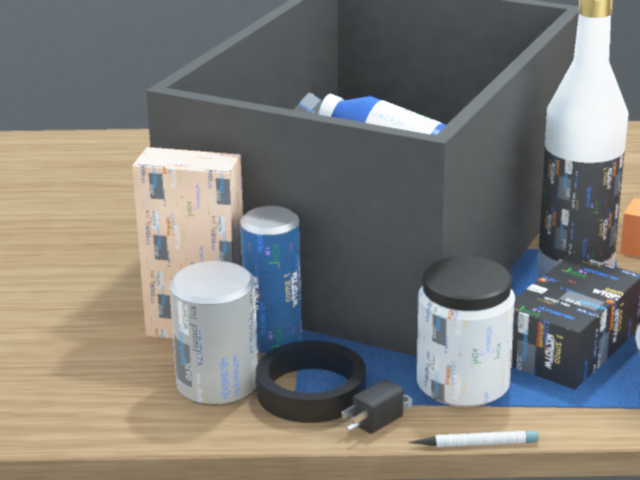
> Give the depth of the jar at <465, 331> relative to the camera.
Maybe 124cm.
> Compute the depth of the bottle at <584, 151> in camera coordinates.
It's 137cm away.
> What distance is the point at <632, 62> from the camera at?
447cm, roughly.
> Estimate the distance that separates the can at <214, 332> and the point at <383, 251>.
About 18cm.
> What's the depth to the box at <574, 319>?
129cm.
> How far into the scene is the can at <214, 332>, counting from the camera?
Maybe 125cm.
